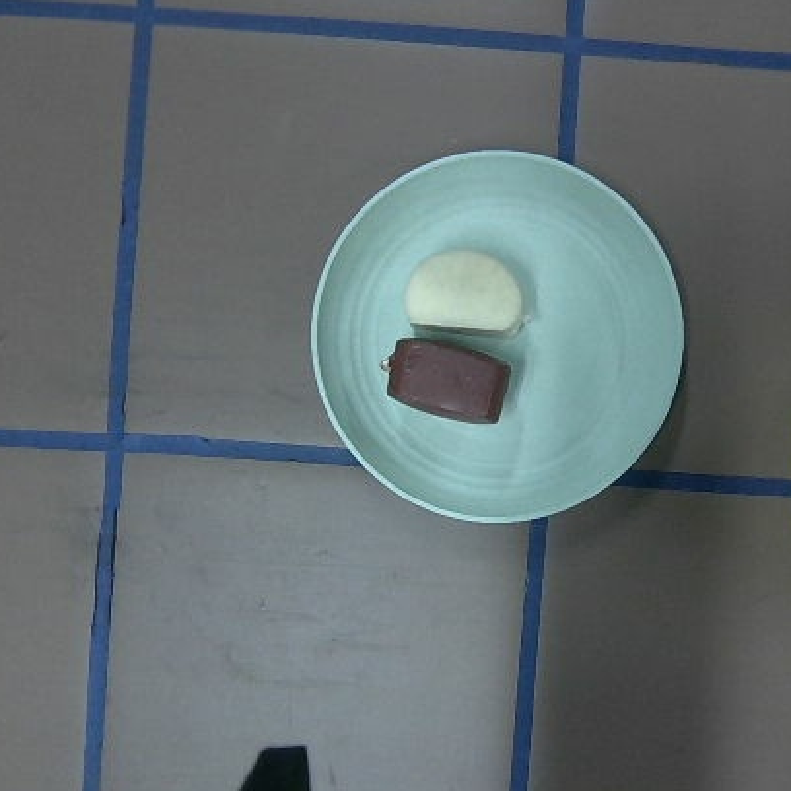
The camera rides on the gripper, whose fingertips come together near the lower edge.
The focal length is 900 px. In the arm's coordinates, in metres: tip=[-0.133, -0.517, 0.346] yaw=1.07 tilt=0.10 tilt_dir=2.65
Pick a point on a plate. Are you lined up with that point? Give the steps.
Plate: pixel (595, 352)
Spot straight below the gripper: (532, 541)
Gap right in the picture: about 0.037 m
Gap up in the picture: about 0.107 m
Picture right, in the arm's axes = (cos(yaw), sin(yaw)) = (cos(1.07), sin(1.07)) = (0.480, 0.877)
Picture up, in the arm's axes = (-sin(yaw), cos(yaw)) = (-0.877, 0.480)
Move = gap right * picture right + gap up * picture up = 0.037 * (0.480, 0.877) + 0.107 * (-0.877, 0.480) = (-0.076, 0.084) m
New position = tip + move = (-0.133, -0.517) + (-0.076, 0.084) = (-0.209, -0.433) m
Length of the move = sqrt((-0.076)^2 + 0.084^2) = 0.113 m
Lined up (within 0.02 m)? 0.113 >= 0.02, so no
